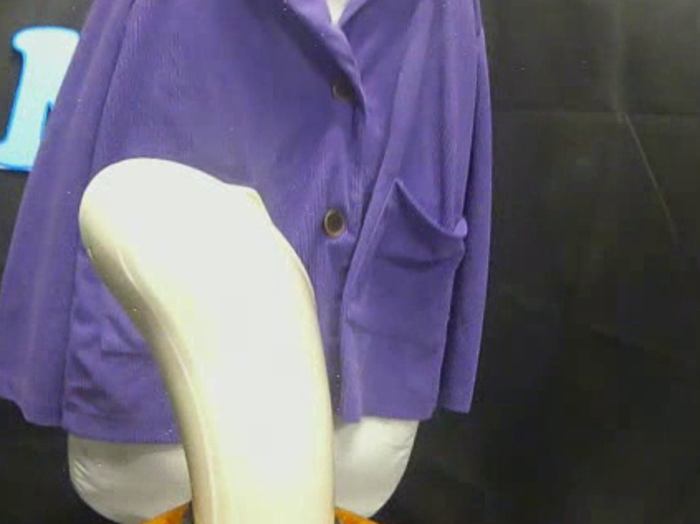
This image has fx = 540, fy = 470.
6.4 inches: is the purple corduroy jacket at (262, 141) farther than that from the camera? Write 1 for yes and 0 for no.
1

distance camera the surface at (654, 440)
25.1 inches

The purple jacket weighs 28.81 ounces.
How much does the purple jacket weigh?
The purple jacket weighs 28.81 ounces.

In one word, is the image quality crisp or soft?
Soft

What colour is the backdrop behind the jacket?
Black or very dark

Does the gap between the lens and the surface at (551, 43) exceed 70 inches? Write 1 for yes and 0 for no.
0

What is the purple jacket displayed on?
The purple jacket is on a white mannequin-like form.

How much distance separates the camera from the surface at (232, 52)?
15.1 inches

